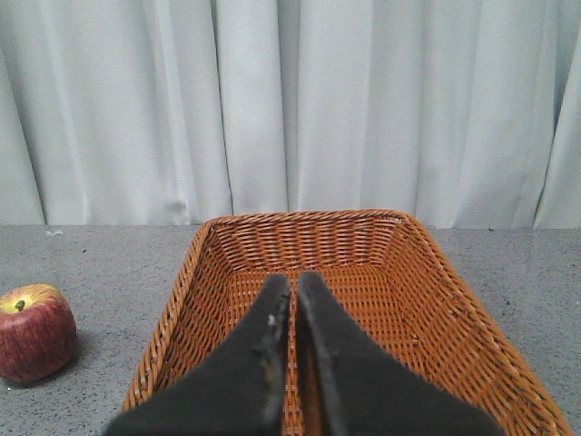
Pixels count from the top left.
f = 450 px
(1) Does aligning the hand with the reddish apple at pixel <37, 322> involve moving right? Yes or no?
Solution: no
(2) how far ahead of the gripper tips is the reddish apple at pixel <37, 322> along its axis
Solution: 196 millimetres
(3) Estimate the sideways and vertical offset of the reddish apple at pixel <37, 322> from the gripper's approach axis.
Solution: 190 millimetres to the left and 136 millimetres down
